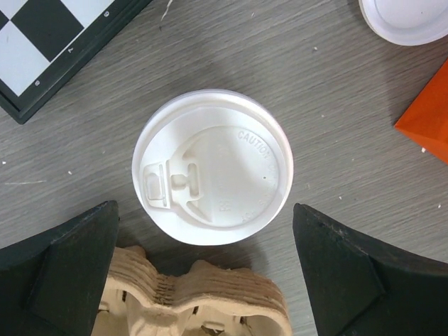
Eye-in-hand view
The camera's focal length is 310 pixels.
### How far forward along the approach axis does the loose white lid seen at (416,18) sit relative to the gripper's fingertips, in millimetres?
About 146 mm.

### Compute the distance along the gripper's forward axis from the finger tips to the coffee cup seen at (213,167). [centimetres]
2.2 cm or so.

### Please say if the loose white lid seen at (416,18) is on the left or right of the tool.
My answer: right.

